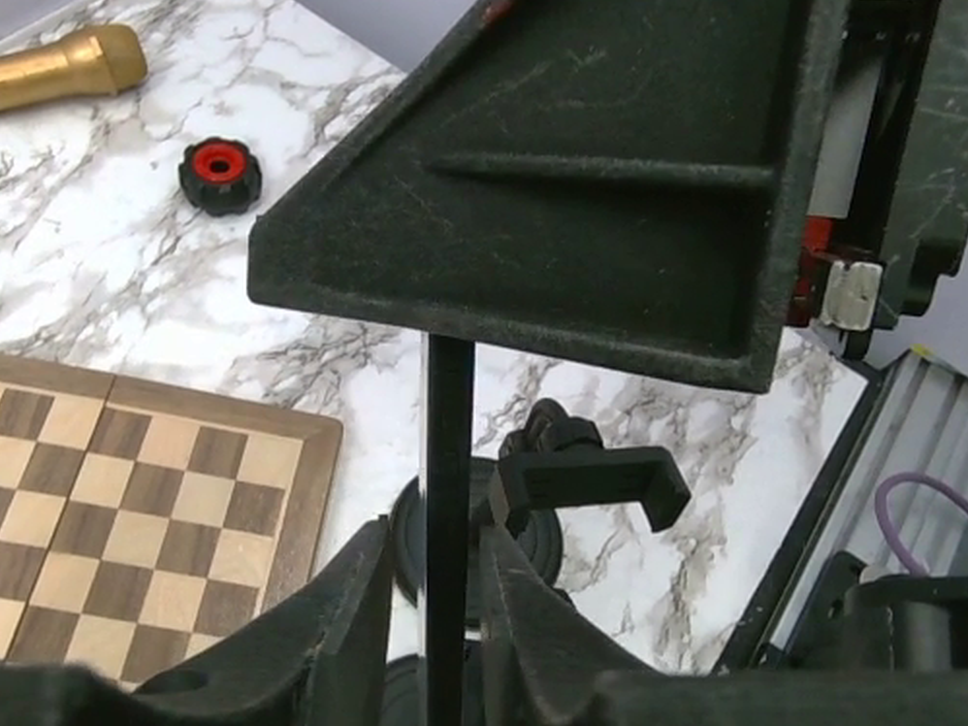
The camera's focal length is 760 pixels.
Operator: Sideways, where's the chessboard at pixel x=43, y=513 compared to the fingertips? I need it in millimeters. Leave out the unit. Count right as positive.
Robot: -234
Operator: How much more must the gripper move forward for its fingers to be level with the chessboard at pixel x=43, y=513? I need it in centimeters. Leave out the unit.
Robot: 16.3
